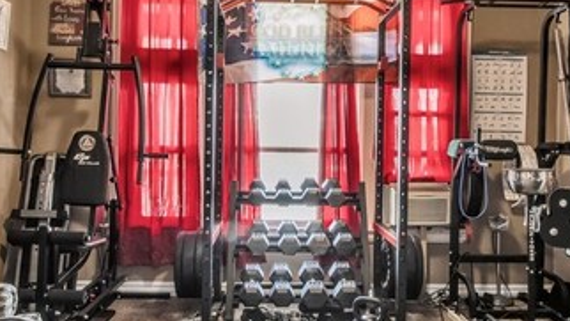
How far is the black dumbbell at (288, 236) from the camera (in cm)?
322.5
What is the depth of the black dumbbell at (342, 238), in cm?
329.1
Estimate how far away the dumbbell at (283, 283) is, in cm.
309.9
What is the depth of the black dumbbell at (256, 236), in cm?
320.0
